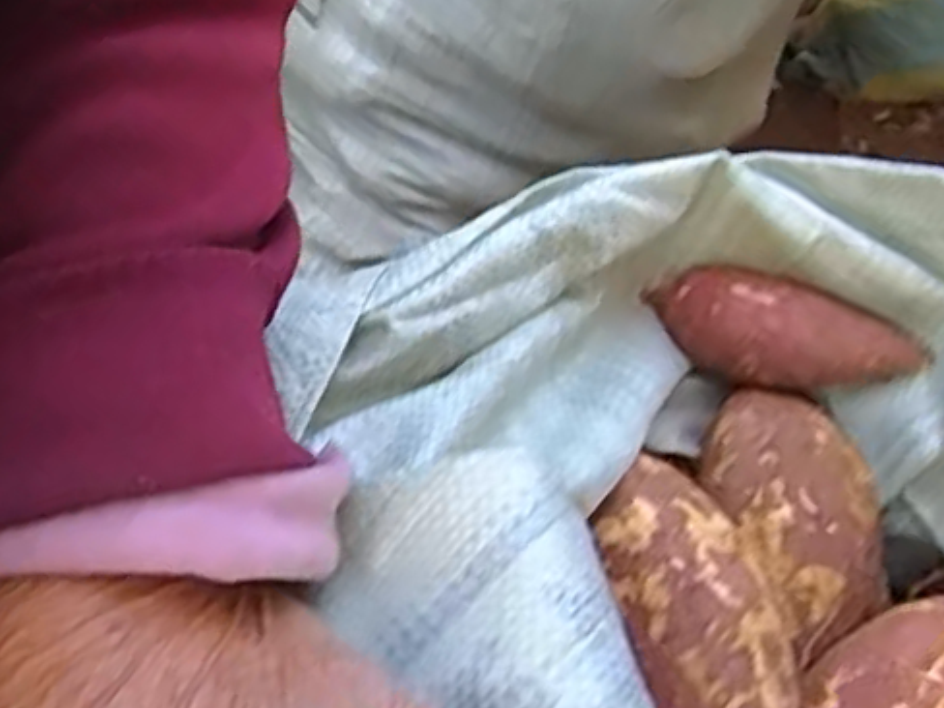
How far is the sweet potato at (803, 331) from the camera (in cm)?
38.7
